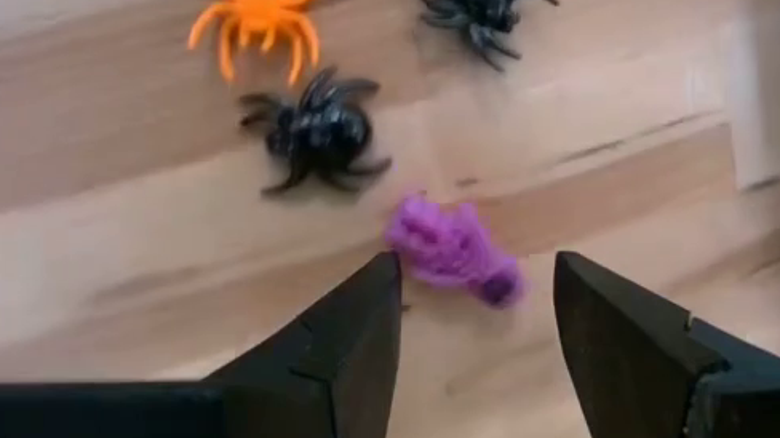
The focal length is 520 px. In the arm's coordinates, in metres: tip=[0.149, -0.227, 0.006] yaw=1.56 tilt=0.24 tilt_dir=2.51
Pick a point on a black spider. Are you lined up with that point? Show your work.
Black spider: pixel (318, 138)
Where the gripper would land: (477, 257)
Gap right in the picture ≈ -0.035 m
Gap up in the picture ≈ 0.027 m
Picture right, in the arm's axes = (cos(yaw), sin(yaw)) = (cos(1.56), sin(1.56)) = (0.011, 1.000)
Picture up, in the arm's axes = (-sin(yaw), cos(yaw)) = (-1.000, 0.011)
Move = gap right * picture right + gap up * picture up = -0.035 * (0.011, 1.000) + 0.027 * (-1.000, 0.011) = (-0.027, -0.035) m
New position = tip + move = (0.149, -0.227) + (-0.027, -0.035) = (0.122, -0.262) m
Length of the move = sqrt((-0.027)^2 + (-0.035)^2) = 0.044 m
Lined up (within 0.02 m)? 0.044 >= 0.02, so no
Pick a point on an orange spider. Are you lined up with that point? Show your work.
Orange spider: pixel (261, 5)
Where the gripper would land: (477, 257)
Gap right in the picture ≈ -0.046 m
Gap up in the picture ≈ 0.054 m
Picture right, in the arm's axes = (cos(yaw), sin(yaw)) = (cos(1.56), sin(1.56)) = (0.011, 1.000)
Picture up, in the arm's axes = (-sin(yaw), cos(yaw)) = (-1.000, 0.011)
Move = gap right * picture right + gap up * picture up = -0.046 * (0.011, 1.000) + 0.054 * (-1.000, 0.011) = (-0.055, -0.045) m
New position = tip + move = (0.149, -0.227) + (-0.055, -0.045) = (0.094, -0.272) m
Length of the move = sqrt((-0.055)^2 + (-0.045)^2) = 0.071 m
Lined up (within 0.02 m)? 0.071 >= 0.02, so no
